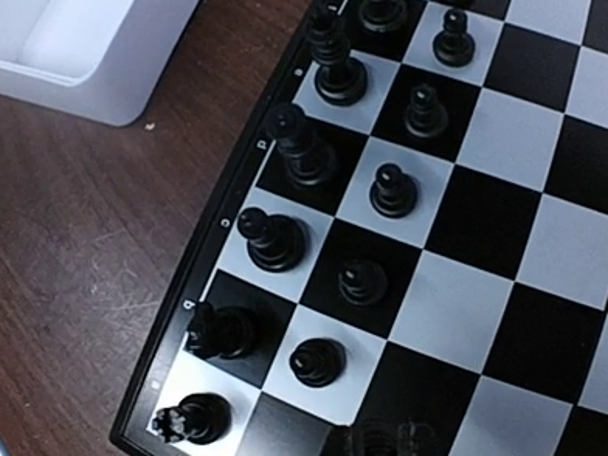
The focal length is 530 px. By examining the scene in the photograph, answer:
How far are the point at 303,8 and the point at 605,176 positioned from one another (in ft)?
0.48

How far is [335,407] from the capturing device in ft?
0.53

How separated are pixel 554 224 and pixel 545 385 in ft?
0.17

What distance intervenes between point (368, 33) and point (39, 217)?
6.67 inches

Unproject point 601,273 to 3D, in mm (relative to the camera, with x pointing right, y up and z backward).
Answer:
(95, -17, -150)

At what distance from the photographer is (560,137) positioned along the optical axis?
6.48 inches

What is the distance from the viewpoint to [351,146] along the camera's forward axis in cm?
18.2

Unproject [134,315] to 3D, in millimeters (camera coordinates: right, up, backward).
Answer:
(-68, -36, -204)

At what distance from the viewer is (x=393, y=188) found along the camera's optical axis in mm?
158

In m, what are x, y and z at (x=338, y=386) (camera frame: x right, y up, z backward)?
(0.010, -0.051, -0.163)

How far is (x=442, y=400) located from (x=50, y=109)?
0.22 m

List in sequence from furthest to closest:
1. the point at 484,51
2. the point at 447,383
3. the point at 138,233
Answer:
the point at 138,233 > the point at 484,51 > the point at 447,383

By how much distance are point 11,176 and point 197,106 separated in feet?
0.35

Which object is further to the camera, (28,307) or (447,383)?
(28,307)

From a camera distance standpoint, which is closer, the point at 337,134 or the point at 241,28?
the point at 337,134

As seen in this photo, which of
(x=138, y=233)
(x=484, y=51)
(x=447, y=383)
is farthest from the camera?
(x=138, y=233)

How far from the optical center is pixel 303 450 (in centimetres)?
16.1

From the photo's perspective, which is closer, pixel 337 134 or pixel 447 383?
pixel 447 383

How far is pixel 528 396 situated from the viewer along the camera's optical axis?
0.15 m

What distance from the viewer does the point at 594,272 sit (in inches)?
5.95

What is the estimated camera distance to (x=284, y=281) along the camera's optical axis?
17.6 cm

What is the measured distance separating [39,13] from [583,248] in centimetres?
29.4

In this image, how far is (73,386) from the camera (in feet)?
0.66
